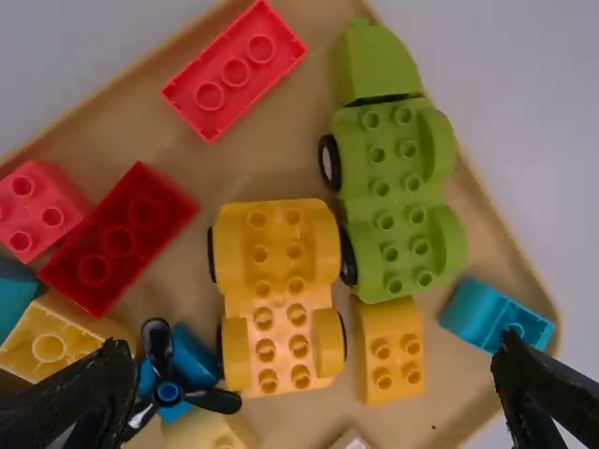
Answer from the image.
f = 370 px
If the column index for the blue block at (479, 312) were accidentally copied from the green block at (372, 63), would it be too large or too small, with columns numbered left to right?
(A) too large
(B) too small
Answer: (B)
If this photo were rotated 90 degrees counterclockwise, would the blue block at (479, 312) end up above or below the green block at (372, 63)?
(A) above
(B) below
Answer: (A)
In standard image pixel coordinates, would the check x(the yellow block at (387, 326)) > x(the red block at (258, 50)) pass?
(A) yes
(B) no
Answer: (A)
